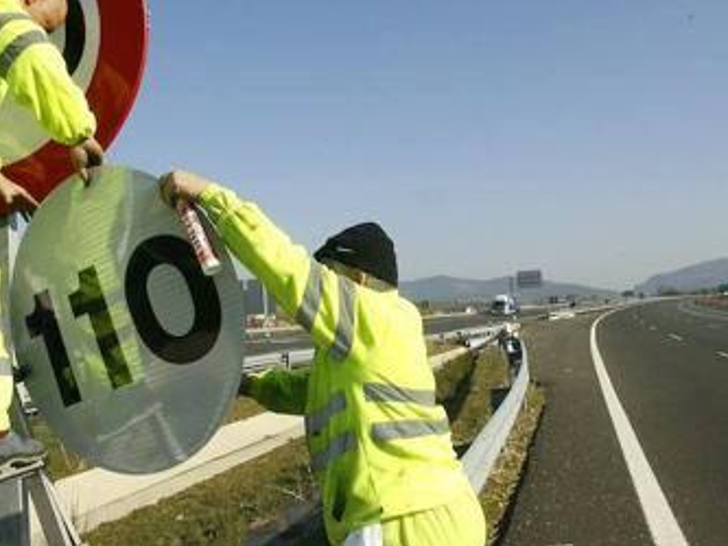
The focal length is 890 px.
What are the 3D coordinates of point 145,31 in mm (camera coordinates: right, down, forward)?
(-618, -685, 2444)

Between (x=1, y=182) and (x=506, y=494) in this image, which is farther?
(x=506, y=494)

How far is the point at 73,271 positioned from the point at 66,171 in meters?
0.32

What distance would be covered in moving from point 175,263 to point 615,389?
1434 centimetres

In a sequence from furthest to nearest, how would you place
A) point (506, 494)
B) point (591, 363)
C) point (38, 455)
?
point (591, 363) > point (506, 494) > point (38, 455)

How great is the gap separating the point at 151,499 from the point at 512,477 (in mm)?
3295

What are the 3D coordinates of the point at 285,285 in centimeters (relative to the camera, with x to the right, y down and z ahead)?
(-25, 4, 275)

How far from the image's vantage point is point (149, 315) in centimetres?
250

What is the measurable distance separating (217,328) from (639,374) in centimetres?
1765

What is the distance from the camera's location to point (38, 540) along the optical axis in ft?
19.5

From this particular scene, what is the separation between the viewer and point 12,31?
7.46 feet

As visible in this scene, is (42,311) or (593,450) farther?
(593,450)

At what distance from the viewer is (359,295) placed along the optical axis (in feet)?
9.57

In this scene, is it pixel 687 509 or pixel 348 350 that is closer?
pixel 348 350

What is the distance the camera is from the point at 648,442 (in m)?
10.2

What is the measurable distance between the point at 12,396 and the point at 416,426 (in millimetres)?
1298

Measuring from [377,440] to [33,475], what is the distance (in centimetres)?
108

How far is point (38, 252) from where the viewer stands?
2.59 m

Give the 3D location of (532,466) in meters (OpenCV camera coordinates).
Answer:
(1.60, 1.86, 8.88)

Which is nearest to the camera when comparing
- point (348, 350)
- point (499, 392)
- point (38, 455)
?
point (38, 455)

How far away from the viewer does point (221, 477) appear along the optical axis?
911cm

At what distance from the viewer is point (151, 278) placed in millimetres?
2521

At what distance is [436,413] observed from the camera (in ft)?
9.97
